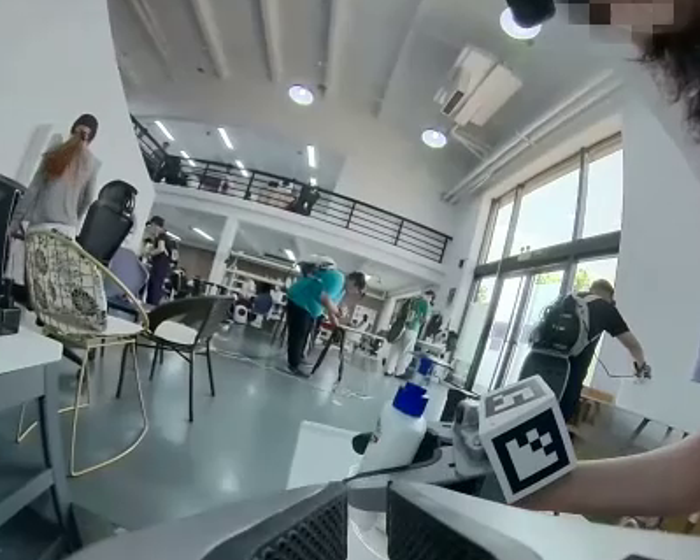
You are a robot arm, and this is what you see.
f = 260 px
From the camera's point of view, is the point at 458,125 or the bottle at 399,423 farther away?
A: the bottle at 399,423 B: the point at 458,125
B
What is the distance between the point at 230,425 and the point at 430,343, measured point to point?
A: 4.20 meters B: 7.55 meters C: 13.55 meters
A
Any idea how far the point at 365,464 is from the bottle at 399,423?
A: 0.09 meters B: 0.05 meters
B
Which lies at the greater depth: the point at 230,425 or the point at 435,236?
A: the point at 230,425 B: the point at 435,236
B
Roughly how far is the point at 207,202 from the point at 281,413 in the actual scene?
A: 9.53 meters B: 6.03 meters
B
If I'm looking through this camera, how far away is the point at 430,343?
A: 7.70 meters B: 4.80 meters C: 12.36 meters D: 2.99 meters
B
The point at 281,413 and the point at 207,202: which of them is farther from the lens?
A: the point at 281,413 B: the point at 207,202
B
How much distance separates the camera from the point at 365,464?
A: 0.20 meters B: 1.05 meters C: 0.60 meters D: 0.35 meters
A
